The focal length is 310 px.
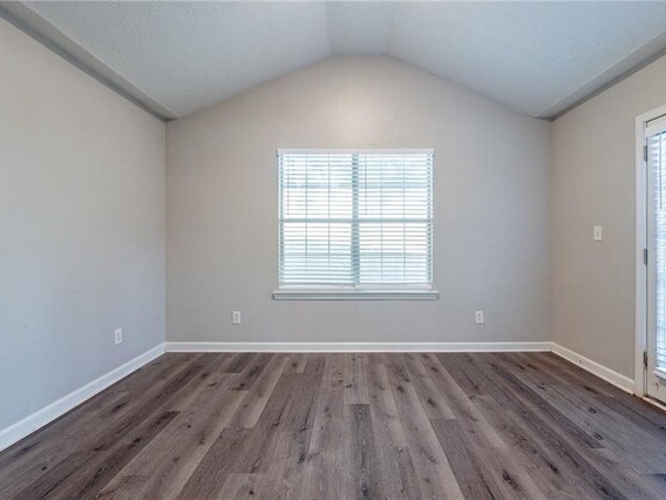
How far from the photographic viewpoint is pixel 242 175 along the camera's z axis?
320 cm

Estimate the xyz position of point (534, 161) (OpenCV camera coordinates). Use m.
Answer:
(2.08, -0.92, 3.09)

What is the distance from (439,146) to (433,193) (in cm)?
49

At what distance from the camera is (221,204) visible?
3204mm

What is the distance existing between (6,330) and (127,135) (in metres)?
1.73

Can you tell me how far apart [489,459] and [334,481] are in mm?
810

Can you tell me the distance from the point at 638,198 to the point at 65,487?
3870 millimetres

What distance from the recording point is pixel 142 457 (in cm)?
165

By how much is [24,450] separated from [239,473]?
1.26 meters

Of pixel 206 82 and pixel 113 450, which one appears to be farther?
pixel 206 82

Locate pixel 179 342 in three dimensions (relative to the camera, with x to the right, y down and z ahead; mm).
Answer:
(-1578, 953, 3238)

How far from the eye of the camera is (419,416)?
6.45 ft

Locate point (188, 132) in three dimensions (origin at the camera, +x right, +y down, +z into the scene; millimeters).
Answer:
(-1490, -1221, 3226)

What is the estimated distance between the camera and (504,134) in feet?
10.2

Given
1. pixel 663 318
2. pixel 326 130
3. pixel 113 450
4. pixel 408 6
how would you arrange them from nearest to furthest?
pixel 113 450 < pixel 663 318 < pixel 408 6 < pixel 326 130

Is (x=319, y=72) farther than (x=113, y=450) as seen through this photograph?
Yes

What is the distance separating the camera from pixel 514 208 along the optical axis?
310 centimetres

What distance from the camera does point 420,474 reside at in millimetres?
1465

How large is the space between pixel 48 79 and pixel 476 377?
147 inches

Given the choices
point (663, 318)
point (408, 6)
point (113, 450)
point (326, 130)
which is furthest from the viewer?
point (326, 130)

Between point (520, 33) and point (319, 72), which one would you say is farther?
point (319, 72)

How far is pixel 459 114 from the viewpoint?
3.12 m

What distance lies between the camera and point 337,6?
2536 millimetres
